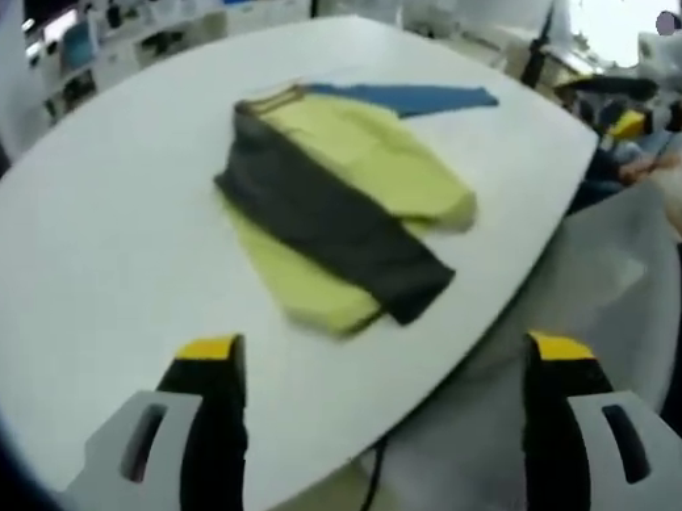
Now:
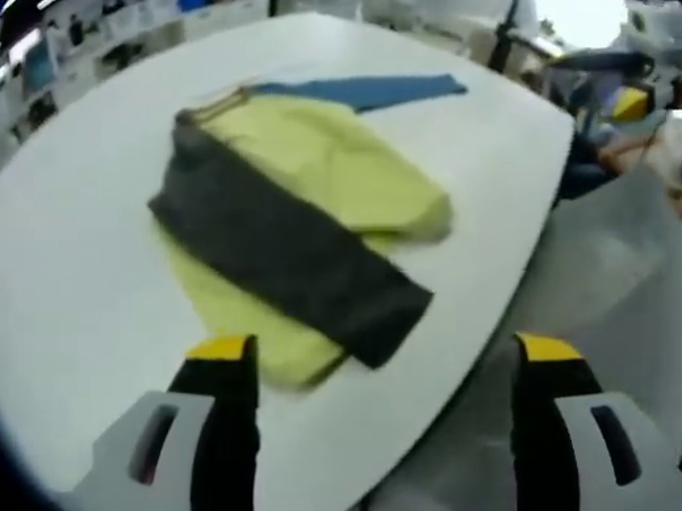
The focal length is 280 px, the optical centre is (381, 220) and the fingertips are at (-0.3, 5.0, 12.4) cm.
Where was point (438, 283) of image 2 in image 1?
[461, 264]
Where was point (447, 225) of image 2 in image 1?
[472, 218]
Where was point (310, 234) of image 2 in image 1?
[359, 216]
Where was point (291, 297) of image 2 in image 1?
[340, 263]
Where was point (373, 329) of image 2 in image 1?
[405, 293]
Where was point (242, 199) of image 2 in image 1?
[301, 182]
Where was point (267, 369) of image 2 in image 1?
[314, 318]
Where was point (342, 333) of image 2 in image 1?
[380, 293]
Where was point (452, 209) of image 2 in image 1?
[477, 205]
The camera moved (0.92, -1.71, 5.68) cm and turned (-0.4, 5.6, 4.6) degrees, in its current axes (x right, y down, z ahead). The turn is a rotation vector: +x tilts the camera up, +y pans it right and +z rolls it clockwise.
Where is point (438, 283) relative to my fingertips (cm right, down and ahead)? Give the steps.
In image 1: (461, 264)
Lens distortion: small
Without the rotation = (461, 264) rotated by (0.4, -5.6, -4.6) degrees = (435, 256)
Parallax in y = 256 − 283 = -27 px
Pixels from centre = 256 − 220 = 36 px
Depth = (focal length × move down − pixels from centre × move ahead) / parallax = (280 × (-1.71) − 36 × 5.68) / (-27) = (-478.8 − 204.48) / (-27) = -683.28 / (-27) = 25.3 cm
Right of the camera ≈ 5.3 cm
Down from the camera ≈ 5.8 cm
Offset = (right, down, depth) − fingertips = (5.3, 5.8, 25.3) − (-0.3, 5.0, 12.4) = (5.6, 0.8, 12.9) cm
Between the fingers? no
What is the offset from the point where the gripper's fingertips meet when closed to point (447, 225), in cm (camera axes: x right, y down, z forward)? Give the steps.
In image 1: (472, 218)
Lens distortion: small
Without the rotation = (472, 218) rotated by (0.4, -5.6, -4.6) degrees = (442, 210)
Parallax in y = 210 − 225 = -15 px
Pixels from centre = 210 − 220 = -10 px
Depth = (focal length × move down − pixels from centre × move ahead) / parallax = (280 × (-1.71) − (-10) × 5.68) / (-15) = (-478.8 − (-56.8)) / (-15) = -422 / (-15) = 28.1 cm
Right of the camera = (x − centre x) × depth / focal length = (447 − 381) × 28.1 / 280 = 6.6 cm
Down from the camera = (y − centre y) × depth / focal length = (225 − 220) × 28.1 / 280 = 0.5 cm
Offset = (right, down, depth) − fingertips = (6.6, 0.5, 28.1) − (-0.3, 5.0, 12.4) = (6.9, -4.5, 15.7) cm
Between the fingers? no
